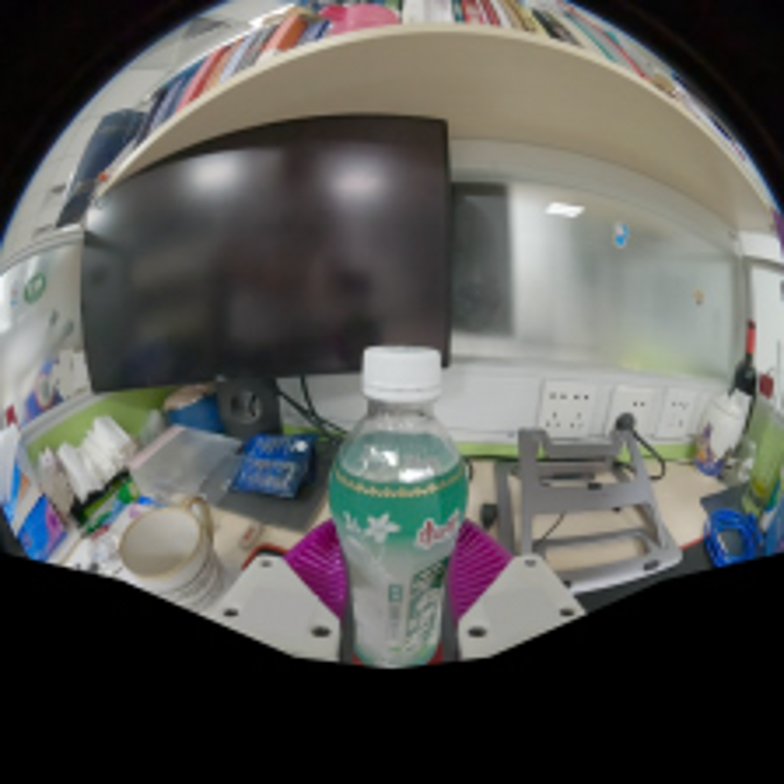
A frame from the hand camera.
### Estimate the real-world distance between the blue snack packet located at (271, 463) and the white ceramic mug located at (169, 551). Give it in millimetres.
around 187 mm

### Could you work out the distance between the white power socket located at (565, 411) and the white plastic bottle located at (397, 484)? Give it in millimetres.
around 373 mm

